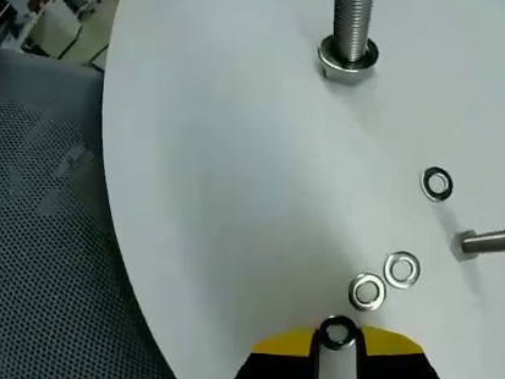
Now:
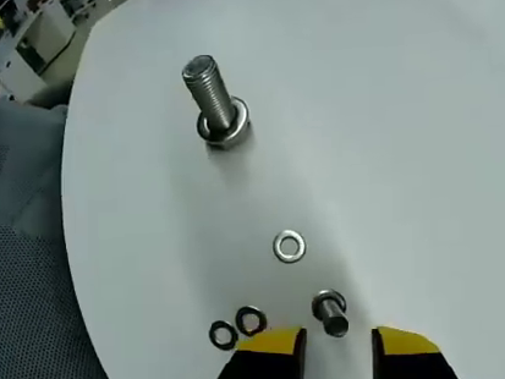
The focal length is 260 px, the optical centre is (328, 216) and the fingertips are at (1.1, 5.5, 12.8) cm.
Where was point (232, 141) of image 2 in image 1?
[360, 75]
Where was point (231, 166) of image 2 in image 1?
[357, 101]
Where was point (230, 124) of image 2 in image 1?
[362, 56]
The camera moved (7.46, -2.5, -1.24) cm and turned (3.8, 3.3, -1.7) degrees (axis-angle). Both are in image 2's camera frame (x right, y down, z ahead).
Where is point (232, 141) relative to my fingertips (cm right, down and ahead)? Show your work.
Match in image 1: (360, 75)
Lens distortion: too large to triangulate
Depth by eye ≈ 15.5 cm
Right of the camera ≈ -6.2 cm
Down from the camera ≈ -4.9 cm
From the fingertips = (right, down, depth) - fingertips = (-6.2, -4.9, 15.5) - (1.1, 5.5, 12.8) = (-7.3, -10.4, 2.7) cm
Would closing now pinch that exact spot? no
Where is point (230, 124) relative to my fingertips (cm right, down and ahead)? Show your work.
Match in image 1: (362, 56)
Lens distortion: too large to triangulate
Depth by eye ≈ 14.9 cm
Right of the camera ≈ -6.2 cm
Down from the camera ≈ -5.9 cm
From the fingertips = (right, down, depth) - fingertips = (-6.2, -5.9, 14.9) - (1.1, 5.5, 12.8) = (-7.3, -11.4, 2.1) cm
Would closing now pinch that exact spot? no
